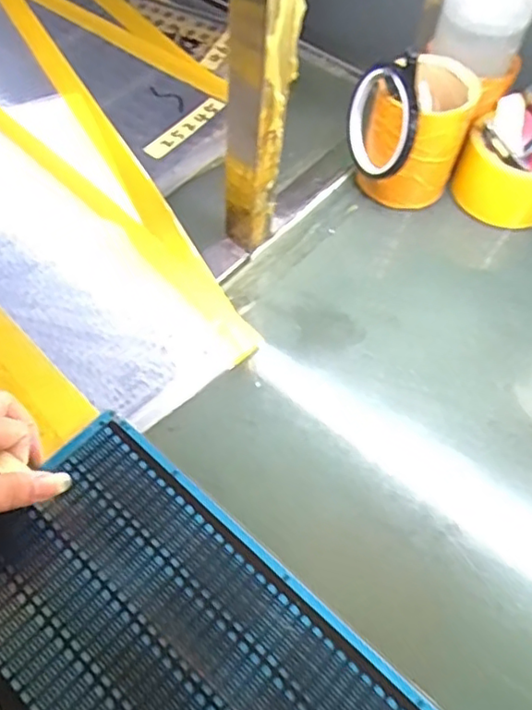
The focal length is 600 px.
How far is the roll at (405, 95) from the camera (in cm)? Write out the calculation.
Opposite edges: (382, 62), (382, 178)
True size: about 10.0 cm
Apparent size = 178 - 62 = 116 px
Distance from the camera = focal length * true size / apparent size = 600 * 10.0 / 116 = 51.7 cm
